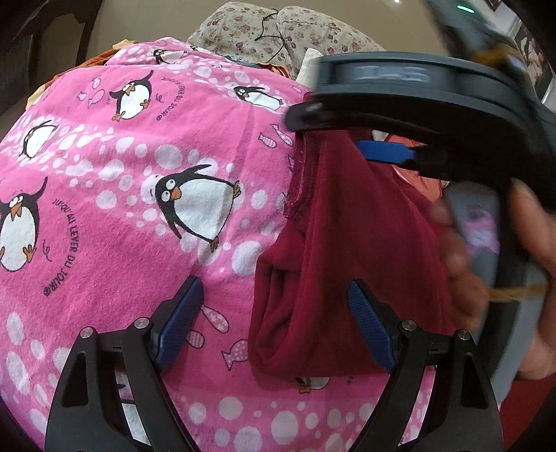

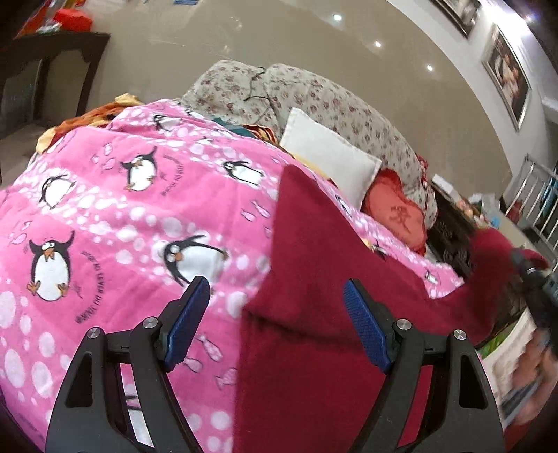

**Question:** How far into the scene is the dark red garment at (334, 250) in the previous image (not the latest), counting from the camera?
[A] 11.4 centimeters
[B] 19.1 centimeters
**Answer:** [A] 11.4 centimeters

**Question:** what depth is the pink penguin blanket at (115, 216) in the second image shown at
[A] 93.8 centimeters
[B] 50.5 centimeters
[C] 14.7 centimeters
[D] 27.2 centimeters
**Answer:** [C] 14.7 centimeters

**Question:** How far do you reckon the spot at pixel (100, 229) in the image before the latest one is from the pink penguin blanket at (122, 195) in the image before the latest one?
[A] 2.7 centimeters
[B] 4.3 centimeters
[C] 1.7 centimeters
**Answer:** [A] 2.7 centimeters

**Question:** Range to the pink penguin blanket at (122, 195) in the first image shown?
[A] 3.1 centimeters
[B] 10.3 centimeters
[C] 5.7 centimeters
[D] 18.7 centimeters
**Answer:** [B] 10.3 centimeters

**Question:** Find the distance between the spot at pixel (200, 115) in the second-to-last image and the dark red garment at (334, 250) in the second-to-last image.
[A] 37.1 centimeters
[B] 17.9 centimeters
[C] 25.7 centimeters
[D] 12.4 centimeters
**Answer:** [D] 12.4 centimeters

